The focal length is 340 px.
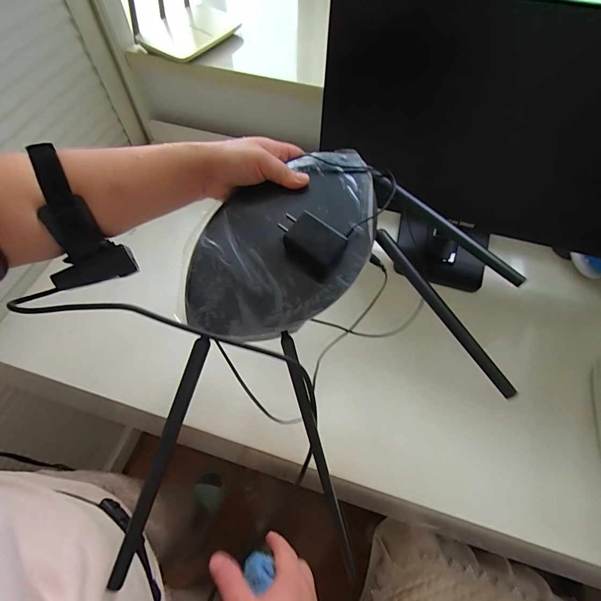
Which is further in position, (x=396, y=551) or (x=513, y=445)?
(x=396, y=551)

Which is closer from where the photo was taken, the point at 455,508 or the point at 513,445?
the point at 455,508

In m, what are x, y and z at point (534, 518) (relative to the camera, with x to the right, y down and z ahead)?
(0.304, 0.283, 0.446)

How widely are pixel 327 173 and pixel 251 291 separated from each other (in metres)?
0.157

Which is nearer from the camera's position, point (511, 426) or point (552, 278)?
point (511, 426)

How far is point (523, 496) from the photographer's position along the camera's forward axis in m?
0.463

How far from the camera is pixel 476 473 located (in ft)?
1.566

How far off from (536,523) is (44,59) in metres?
1.035

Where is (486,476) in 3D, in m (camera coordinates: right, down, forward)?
(0.259, 0.244, 0.476)

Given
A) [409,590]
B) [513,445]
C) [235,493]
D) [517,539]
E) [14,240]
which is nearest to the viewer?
[14,240]

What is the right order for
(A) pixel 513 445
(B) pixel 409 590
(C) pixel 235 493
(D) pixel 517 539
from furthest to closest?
(C) pixel 235 493 > (B) pixel 409 590 > (A) pixel 513 445 > (D) pixel 517 539

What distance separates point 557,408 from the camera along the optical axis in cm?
52.2

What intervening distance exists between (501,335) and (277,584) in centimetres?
50.4

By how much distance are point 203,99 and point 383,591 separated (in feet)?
3.363

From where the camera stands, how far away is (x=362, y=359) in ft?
1.718

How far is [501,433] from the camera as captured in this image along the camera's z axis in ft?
1.672

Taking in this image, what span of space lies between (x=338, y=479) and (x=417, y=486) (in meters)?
0.106

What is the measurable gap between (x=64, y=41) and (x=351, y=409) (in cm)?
79.0

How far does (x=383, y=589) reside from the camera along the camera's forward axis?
2.064 feet

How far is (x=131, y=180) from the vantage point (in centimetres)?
30.0

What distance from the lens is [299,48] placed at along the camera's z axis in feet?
4.397

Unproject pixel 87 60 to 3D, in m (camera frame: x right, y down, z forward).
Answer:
(-0.404, -0.454, 0.648)

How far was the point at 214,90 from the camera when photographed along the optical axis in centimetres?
68.9
